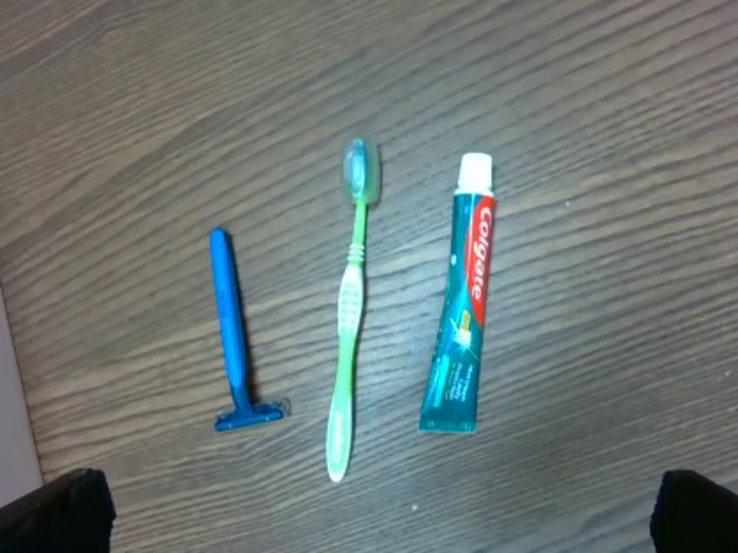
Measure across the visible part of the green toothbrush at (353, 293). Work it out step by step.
Physical size ≈ 18.5 cm
Edges: (343, 478), (363, 139)
Size in the image = √((363 - 343)² + (478 - 139)²) = 340 px
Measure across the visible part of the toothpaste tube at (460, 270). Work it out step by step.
Physical size ≈ 14.5 cm
Edges: (447, 431), (471, 153)
Size in the image = √((471 - 447)² + (431 - 153)²) = 279 px
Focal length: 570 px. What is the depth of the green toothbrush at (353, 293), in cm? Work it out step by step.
Depth = focal length × physical size / size in the image = 570 × 18.5 / 340 = 31.0 cm
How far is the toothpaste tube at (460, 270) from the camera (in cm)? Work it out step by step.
Depth = focal length × physical size / size in the image = 570 × 14.5 / 279 = 29.6 cm
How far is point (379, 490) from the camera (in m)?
0.312
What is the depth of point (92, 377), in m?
0.349
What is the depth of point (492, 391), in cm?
30.6
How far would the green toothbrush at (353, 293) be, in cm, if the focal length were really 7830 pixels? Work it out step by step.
Depth = focal length × physical size / size in the image = 7830 × 18.5 / 340 = 426.0 cm
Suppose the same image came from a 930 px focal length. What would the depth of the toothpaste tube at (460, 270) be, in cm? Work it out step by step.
Depth = focal length × physical size / size in the image = 930 × 14.5 / 279 = 48.3 cm
